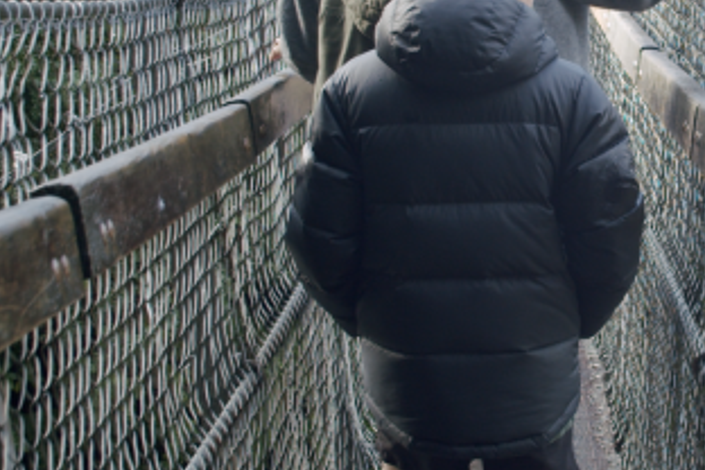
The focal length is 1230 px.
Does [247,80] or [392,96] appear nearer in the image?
[392,96]

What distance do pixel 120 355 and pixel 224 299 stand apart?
503mm

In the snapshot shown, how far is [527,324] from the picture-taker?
169 centimetres

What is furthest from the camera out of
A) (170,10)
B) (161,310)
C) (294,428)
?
(294,428)

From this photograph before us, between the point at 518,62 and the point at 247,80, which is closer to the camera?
the point at 518,62

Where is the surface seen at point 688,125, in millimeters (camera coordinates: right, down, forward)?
(547, -176, 1958)

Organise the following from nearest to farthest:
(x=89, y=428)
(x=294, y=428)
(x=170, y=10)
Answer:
(x=89, y=428), (x=170, y=10), (x=294, y=428)

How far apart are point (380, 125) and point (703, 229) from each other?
2.77 ft

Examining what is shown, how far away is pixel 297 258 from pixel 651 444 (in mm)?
1315

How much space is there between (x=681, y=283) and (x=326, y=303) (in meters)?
0.95

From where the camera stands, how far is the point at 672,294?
7.87ft

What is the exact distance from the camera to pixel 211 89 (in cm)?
258

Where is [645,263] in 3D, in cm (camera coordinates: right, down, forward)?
(71, 7, 297)

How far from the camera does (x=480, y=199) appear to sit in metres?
1.66

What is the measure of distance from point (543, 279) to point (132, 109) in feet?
2.35

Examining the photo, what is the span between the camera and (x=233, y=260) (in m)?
2.31

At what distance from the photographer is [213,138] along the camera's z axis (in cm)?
191

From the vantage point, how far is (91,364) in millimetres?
1627

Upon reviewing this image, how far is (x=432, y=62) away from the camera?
1588mm

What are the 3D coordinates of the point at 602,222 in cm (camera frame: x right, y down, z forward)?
(34, -2, 166)

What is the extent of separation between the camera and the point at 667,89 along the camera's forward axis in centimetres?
217

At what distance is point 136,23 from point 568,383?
88 cm

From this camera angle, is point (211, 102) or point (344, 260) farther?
point (211, 102)
